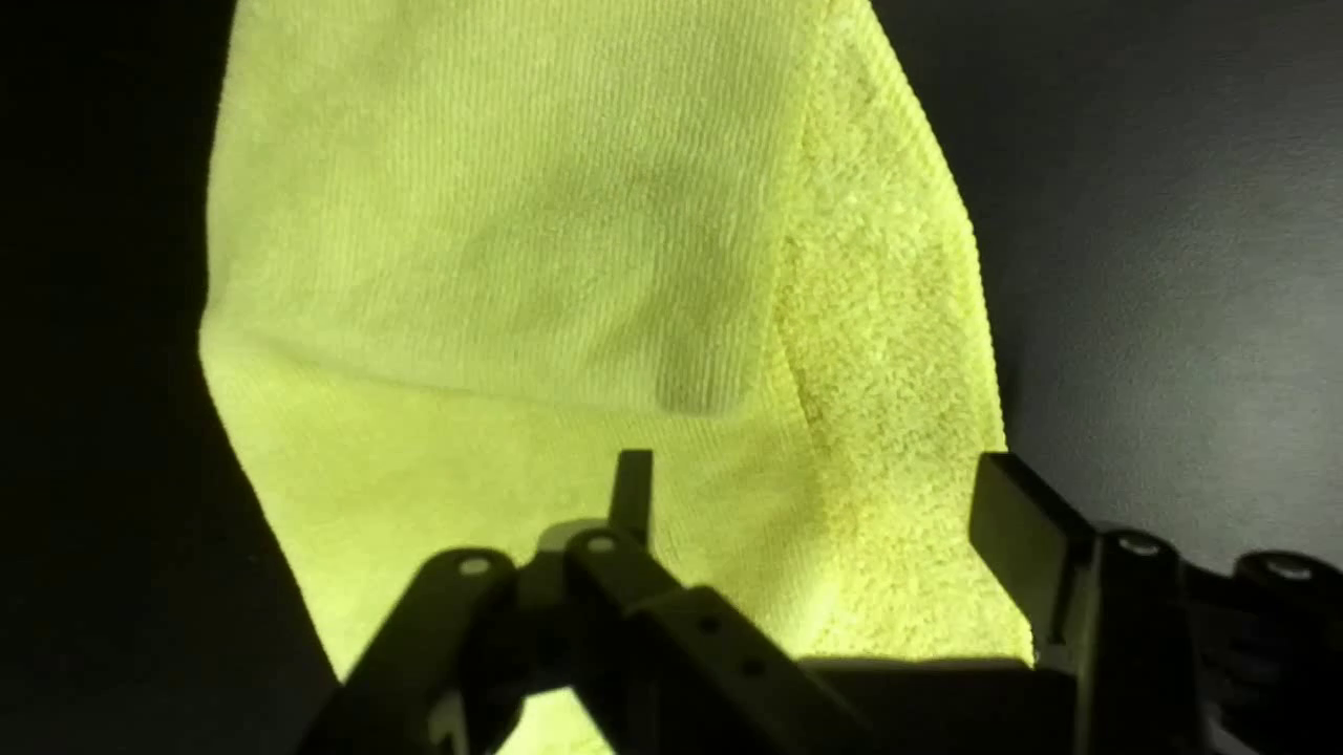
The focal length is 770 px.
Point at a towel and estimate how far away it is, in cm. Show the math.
Position in the image: (590, 227)
Opposite edges: (200, 339), (986, 318)
Size in pixels = sqrt((986 - 200)**2 + (339 - 318)**2) = 786 px
Actual size ~ 18.6 cm
Depth = focal length * actual size / size in pixels = 770 * 18.6 / 786 = 18.2 cm
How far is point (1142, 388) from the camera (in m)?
0.177
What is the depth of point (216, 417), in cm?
23.7
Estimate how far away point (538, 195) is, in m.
0.171
